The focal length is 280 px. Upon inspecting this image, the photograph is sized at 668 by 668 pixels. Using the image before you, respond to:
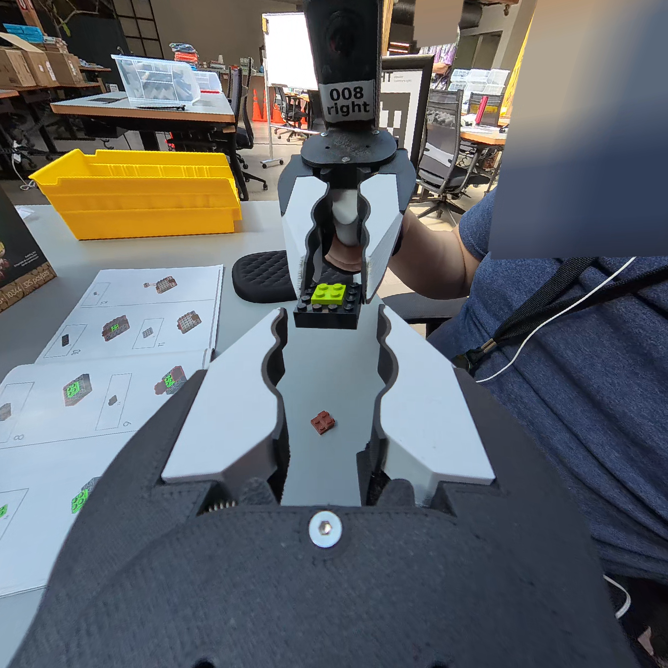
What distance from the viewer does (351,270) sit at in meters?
0.271

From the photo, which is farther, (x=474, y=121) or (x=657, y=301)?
(x=474, y=121)

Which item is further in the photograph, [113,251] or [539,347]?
[113,251]

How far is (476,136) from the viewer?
6.775 feet

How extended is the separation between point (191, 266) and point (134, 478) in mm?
459

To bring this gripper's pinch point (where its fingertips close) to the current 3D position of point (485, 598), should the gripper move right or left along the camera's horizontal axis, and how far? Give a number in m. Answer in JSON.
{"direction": "right", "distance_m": 0.023}

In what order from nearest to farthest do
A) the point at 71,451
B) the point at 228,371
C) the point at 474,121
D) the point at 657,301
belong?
the point at 228,371
the point at 657,301
the point at 71,451
the point at 474,121

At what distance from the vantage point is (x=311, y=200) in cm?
18.7

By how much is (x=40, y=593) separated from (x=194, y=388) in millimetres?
208

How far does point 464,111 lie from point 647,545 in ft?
14.365

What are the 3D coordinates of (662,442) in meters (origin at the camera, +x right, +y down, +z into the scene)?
(0.213, 0.071, 0.182)

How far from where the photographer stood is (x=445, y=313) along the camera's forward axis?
0.554 metres

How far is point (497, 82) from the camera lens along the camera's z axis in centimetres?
383.1

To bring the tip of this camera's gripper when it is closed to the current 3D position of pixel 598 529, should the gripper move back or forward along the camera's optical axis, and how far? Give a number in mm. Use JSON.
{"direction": "forward", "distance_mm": 81}

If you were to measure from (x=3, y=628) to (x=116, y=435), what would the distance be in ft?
0.373

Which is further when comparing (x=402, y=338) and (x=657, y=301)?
(x=657, y=301)

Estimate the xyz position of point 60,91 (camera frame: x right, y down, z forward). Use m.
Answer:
(-3.911, -3.464, 4.006)

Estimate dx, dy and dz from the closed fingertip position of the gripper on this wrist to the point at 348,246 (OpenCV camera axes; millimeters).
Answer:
(14, -63, 96)

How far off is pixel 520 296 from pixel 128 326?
0.438 m

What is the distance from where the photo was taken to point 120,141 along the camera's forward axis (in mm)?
3605

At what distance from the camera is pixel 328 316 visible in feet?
0.451

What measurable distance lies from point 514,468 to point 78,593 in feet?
0.281

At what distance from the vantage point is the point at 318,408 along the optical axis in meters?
0.277

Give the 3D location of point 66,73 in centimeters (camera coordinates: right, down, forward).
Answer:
(-382.4, -372.5, 400.9)

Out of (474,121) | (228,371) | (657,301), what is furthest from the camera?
(474,121)

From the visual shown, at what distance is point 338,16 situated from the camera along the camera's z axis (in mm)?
158

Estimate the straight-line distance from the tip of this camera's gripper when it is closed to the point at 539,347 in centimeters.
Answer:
21.8
